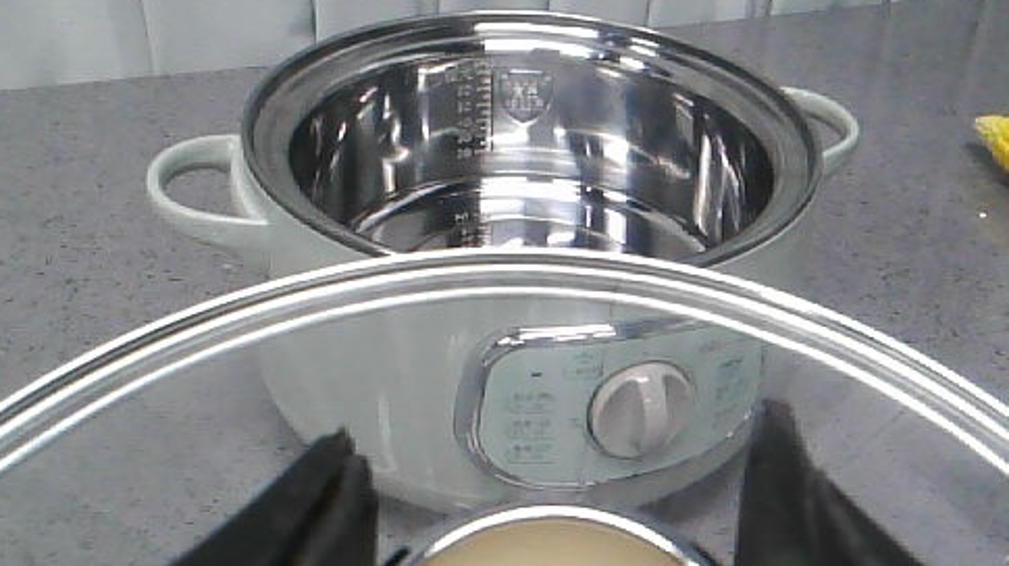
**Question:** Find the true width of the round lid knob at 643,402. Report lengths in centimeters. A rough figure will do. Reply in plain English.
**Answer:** The breadth of the round lid knob at 643,402 is about 4 centimeters.

